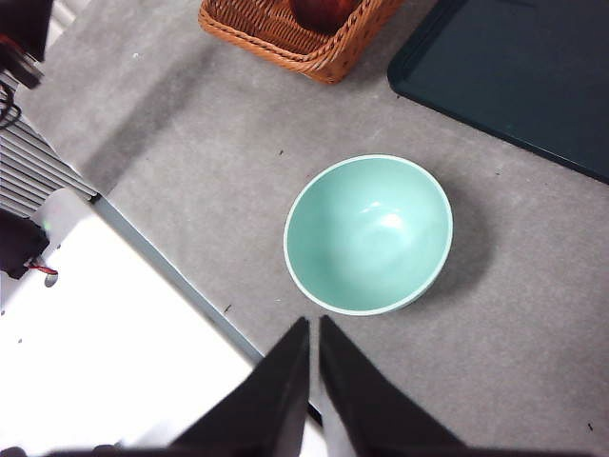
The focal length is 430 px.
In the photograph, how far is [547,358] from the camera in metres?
0.28

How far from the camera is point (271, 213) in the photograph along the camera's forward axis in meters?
0.40

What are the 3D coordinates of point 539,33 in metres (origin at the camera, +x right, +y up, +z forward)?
(0.192, 0.164, 0.364)

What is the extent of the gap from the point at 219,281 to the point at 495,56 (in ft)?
1.02

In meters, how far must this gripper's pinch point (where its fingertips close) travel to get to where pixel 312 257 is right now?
0.21

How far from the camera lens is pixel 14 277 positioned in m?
0.49

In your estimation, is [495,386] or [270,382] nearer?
[270,382]

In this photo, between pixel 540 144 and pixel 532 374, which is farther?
pixel 540 144

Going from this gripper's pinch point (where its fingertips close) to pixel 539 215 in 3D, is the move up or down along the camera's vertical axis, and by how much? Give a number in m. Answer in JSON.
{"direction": "up", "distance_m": 0.038}

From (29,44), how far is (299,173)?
0.25 m

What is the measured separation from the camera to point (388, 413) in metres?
0.07

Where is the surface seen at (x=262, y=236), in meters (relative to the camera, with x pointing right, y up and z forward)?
(-0.046, -0.008, 0.392)

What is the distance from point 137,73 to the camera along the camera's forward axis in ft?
1.81

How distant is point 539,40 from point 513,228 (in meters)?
0.17

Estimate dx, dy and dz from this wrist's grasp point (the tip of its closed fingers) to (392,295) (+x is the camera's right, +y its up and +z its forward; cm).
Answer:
(5.8, -2.1, 19.2)

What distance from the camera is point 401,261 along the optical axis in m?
0.33

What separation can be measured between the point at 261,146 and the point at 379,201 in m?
0.15

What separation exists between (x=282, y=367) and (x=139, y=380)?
1.114 feet

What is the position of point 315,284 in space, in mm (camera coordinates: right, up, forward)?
(3, -42, 316)

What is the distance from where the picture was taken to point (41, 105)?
0.61 m

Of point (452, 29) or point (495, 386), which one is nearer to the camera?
point (495, 386)

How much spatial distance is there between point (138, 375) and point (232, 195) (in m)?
0.18

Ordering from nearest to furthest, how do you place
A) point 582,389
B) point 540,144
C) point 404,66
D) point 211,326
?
point 582,389
point 540,144
point 211,326
point 404,66

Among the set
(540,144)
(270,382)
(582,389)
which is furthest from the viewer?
(540,144)

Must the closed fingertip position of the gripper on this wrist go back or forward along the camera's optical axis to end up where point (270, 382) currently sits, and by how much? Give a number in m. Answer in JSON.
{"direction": "back", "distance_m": 0.038}

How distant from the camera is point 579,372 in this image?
0.882ft

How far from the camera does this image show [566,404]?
0.27 m
